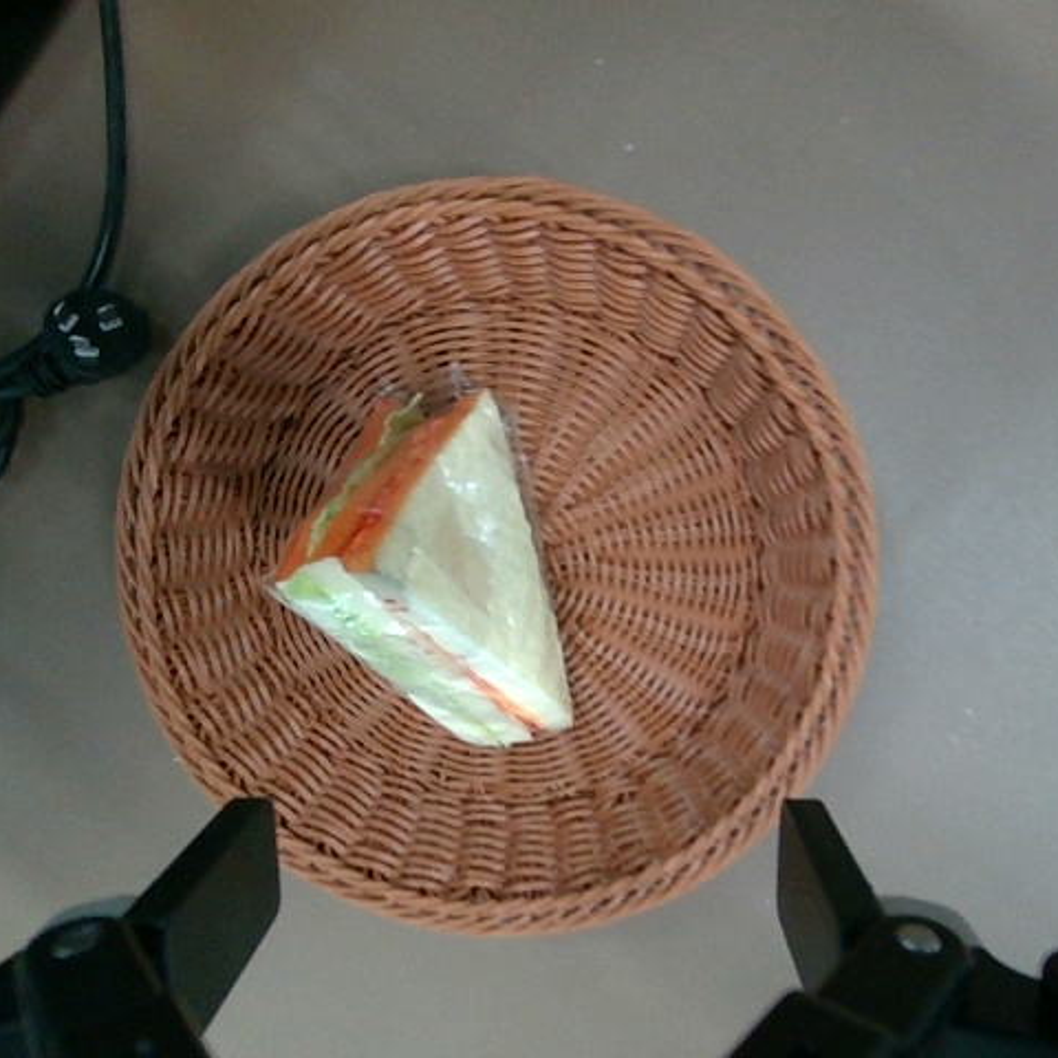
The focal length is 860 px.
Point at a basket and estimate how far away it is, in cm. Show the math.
Position in the image: (746, 552)
Edge pixels: (117, 556), (876, 556)
Apparent size = 876 - 117 = 759 px
Real size ≈ 28.9 cm
Distance = focal length · real size / apparent size = 860 · 28.9 / 759 = 32.7 cm
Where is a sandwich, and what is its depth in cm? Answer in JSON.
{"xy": [439, 578], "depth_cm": 26.9}
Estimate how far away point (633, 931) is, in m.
0.402
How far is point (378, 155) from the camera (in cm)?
35.6
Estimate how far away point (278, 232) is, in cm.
36.2
